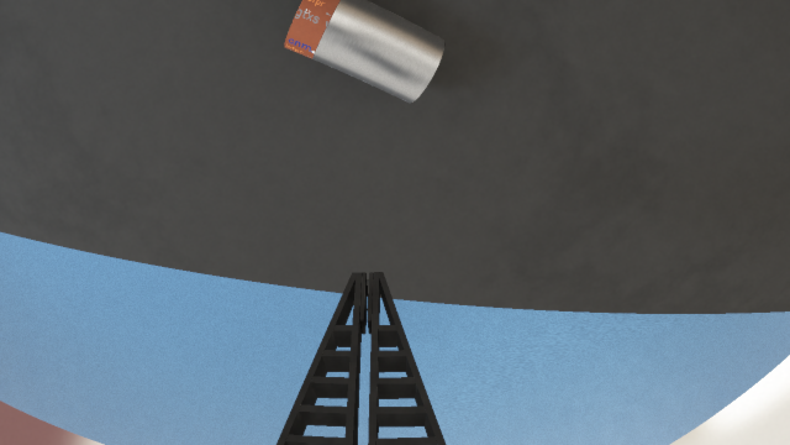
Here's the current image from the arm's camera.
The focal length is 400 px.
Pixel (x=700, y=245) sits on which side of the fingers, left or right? Right.
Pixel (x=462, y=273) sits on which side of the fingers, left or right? Right.
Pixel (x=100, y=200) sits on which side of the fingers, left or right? Left.
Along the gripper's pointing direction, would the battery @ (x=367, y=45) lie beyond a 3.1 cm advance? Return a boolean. True
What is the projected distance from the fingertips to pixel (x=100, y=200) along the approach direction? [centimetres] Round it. 9 cm.
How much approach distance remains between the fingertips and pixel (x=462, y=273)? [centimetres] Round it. 9 cm.
